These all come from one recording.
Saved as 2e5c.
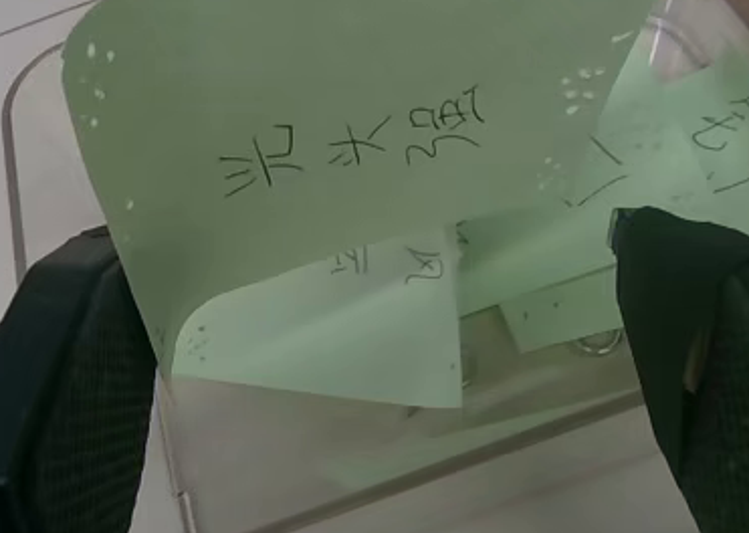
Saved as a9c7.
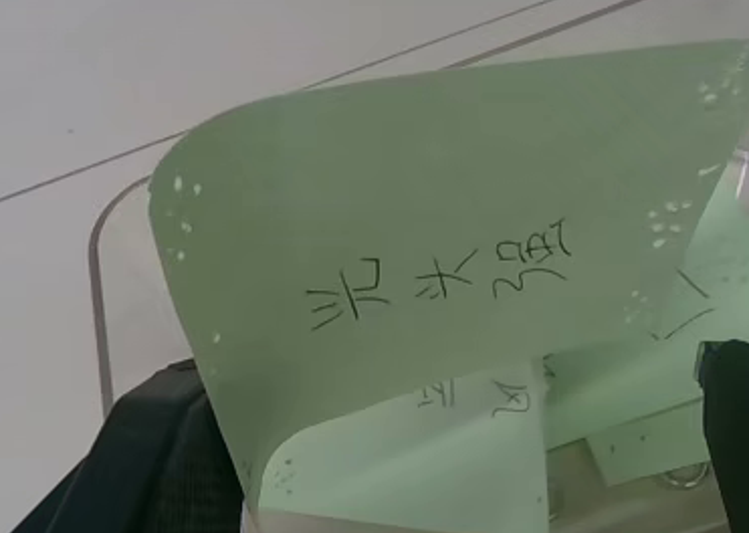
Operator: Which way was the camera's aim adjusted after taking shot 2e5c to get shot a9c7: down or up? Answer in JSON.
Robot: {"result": "up"}
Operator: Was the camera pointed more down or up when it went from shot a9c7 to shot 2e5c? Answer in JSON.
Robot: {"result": "down"}
